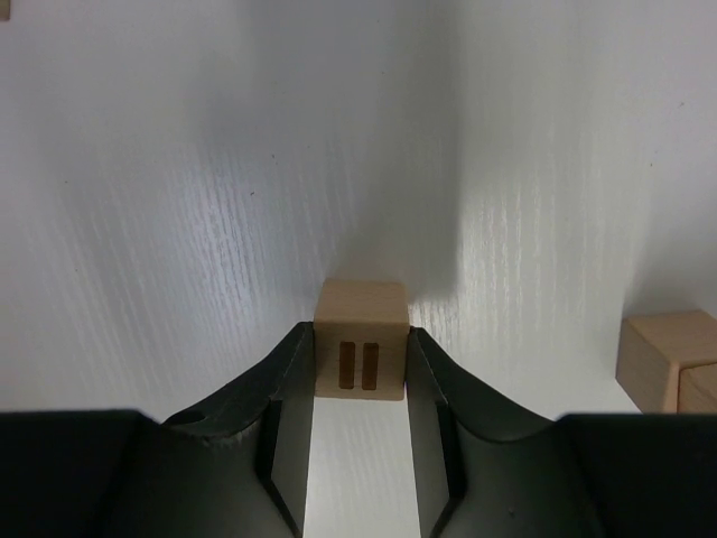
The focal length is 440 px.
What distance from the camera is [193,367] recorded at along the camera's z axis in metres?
0.18

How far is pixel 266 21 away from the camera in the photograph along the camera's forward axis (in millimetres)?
128

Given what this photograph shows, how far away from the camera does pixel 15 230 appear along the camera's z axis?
15.6 centimetres

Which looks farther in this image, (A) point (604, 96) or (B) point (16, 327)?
(B) point (16, 327)

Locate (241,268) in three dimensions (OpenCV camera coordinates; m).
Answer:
(-0.045, -0.002, 0.159)

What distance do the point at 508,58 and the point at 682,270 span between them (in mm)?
98

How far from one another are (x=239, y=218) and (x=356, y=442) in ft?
0.35

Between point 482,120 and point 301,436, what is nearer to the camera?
point 301,436

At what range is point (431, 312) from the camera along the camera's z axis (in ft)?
0.54

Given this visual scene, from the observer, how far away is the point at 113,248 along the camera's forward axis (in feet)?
0.52

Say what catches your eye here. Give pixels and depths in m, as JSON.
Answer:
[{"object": "small tan wooden cube", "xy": [359, 325], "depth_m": 0.136}]

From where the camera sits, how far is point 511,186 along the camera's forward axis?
14.6 cm

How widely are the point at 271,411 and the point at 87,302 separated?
125 millimetres

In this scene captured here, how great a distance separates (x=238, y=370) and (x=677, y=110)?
17.8 cm

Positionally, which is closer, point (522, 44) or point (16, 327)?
point (522, 44)

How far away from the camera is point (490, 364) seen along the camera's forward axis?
0.17 m

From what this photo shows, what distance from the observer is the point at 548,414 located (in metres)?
0.18

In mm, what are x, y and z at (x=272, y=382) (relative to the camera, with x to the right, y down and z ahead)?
(-20, 23, 94)
